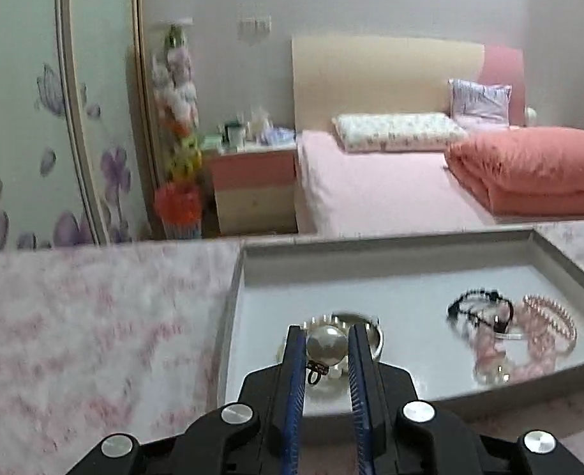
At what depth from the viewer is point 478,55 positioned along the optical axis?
6.597 ft

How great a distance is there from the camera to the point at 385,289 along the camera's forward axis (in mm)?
361

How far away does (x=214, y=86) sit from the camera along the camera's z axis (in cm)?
211.7

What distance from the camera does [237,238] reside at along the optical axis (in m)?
2.162

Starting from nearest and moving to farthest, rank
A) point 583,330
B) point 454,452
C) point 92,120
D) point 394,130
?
point 454,452, point 583,330, point 92,120, point 394,130

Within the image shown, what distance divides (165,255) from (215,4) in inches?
78.47

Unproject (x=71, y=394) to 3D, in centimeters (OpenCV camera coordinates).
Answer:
(-17.4, 12.0, 25.4)

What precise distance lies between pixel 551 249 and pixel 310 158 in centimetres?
151.7

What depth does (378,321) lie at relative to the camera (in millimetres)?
319

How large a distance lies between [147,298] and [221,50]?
201.5 centimetres

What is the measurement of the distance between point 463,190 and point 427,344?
124.9 centimetres

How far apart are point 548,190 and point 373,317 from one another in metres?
1.121

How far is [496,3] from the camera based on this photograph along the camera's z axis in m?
1.912

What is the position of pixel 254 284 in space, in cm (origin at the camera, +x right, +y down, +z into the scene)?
(-3.7, 4.5, 37.8)

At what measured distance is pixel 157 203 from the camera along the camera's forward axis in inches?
78.14

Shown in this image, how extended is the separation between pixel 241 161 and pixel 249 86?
49.0 centimetres

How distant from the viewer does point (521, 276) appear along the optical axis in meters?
0.359

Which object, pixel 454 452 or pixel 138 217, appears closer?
pixel 454 452

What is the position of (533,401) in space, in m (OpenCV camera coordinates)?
(0.161, 0.112, 0.213)

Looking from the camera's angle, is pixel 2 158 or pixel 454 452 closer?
pixel 454 452

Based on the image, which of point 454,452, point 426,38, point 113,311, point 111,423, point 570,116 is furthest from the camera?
point 570,116

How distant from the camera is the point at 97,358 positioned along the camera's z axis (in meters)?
0.292

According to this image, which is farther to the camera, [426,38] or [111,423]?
[426,38]
